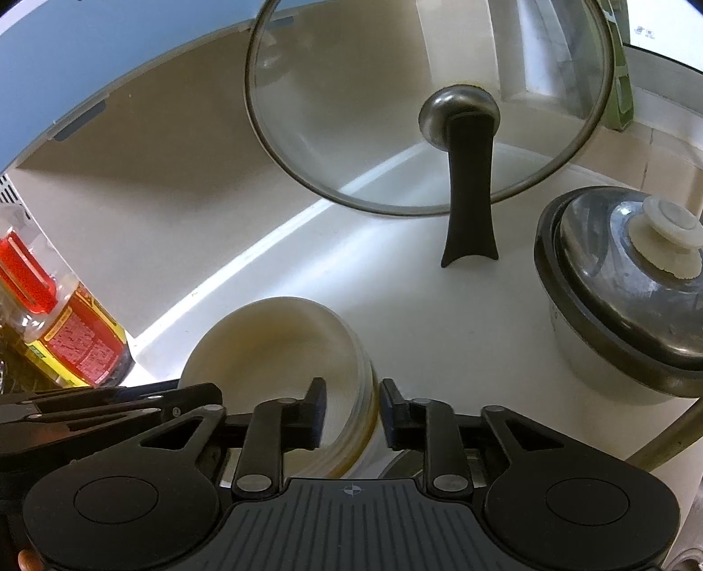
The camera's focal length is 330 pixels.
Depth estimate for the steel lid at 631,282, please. 146 millimeters
